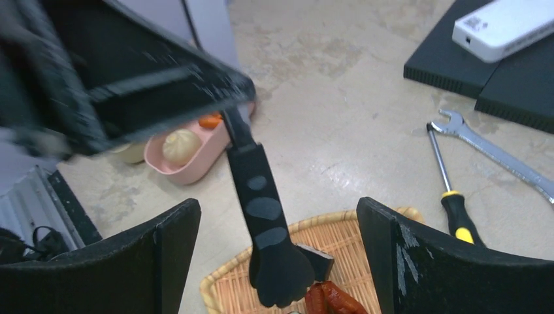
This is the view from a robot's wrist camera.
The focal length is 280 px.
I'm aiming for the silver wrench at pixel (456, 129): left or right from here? right
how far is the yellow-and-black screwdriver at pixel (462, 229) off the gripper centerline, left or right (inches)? right by 6.7 in
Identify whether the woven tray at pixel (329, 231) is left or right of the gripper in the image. right
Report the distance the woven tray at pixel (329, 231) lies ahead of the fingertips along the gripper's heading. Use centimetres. 7.0 cm
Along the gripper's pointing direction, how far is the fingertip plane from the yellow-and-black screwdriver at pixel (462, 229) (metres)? 0.050 m
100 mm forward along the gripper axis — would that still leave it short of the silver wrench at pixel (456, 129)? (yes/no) yes
